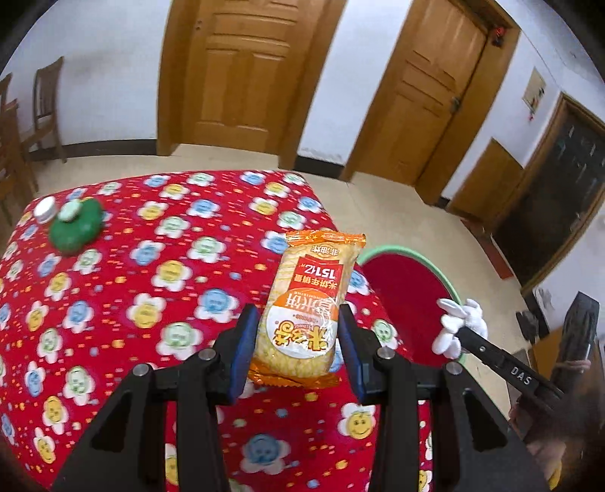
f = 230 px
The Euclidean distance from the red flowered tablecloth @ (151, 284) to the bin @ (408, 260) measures 40.2 cm.
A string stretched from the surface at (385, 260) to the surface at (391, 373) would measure 34.4 cm.
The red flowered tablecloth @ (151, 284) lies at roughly 20.1 cm from the camera.
